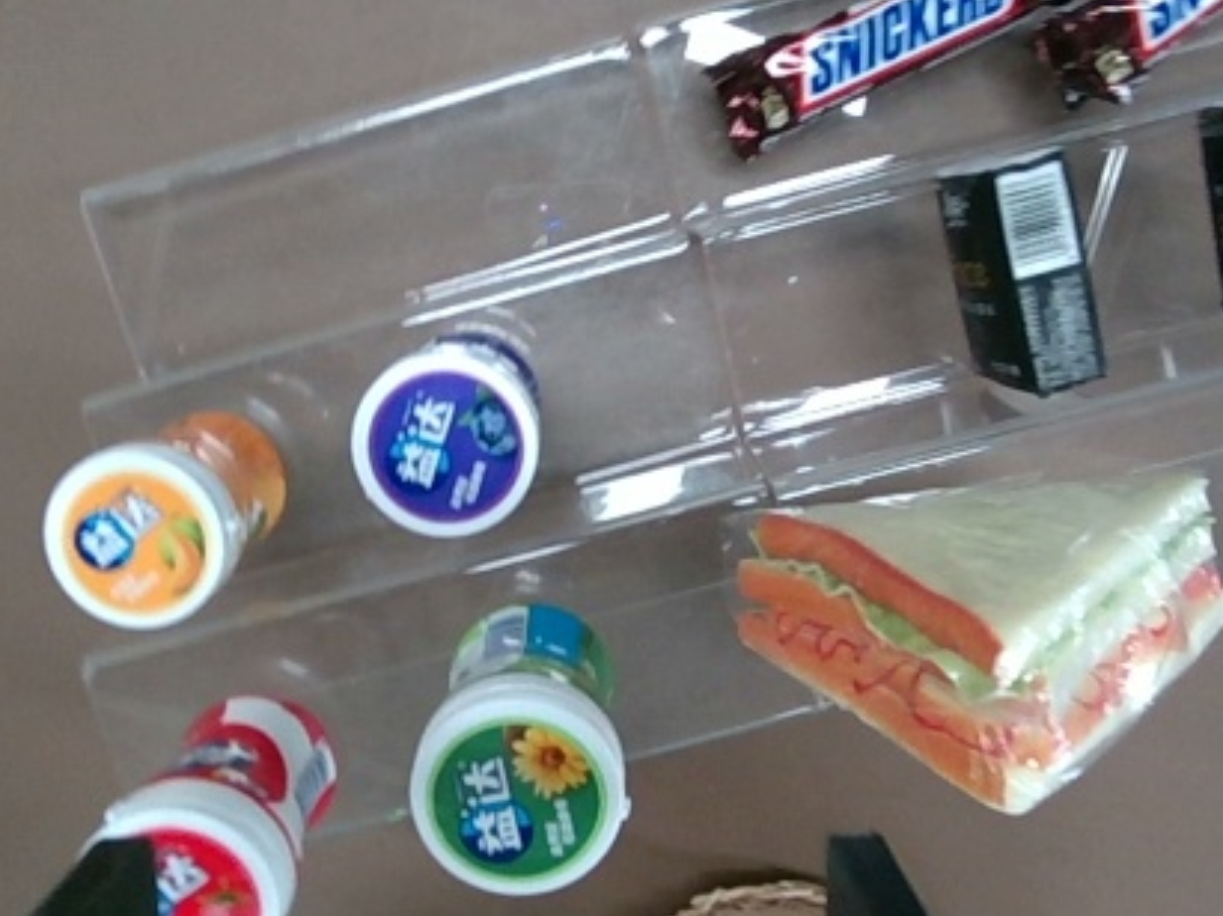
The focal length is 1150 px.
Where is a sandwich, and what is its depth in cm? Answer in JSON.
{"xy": [995, 629], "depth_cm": 26.0}
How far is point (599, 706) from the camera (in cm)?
31.1
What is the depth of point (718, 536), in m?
0.362
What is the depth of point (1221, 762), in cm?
53.2
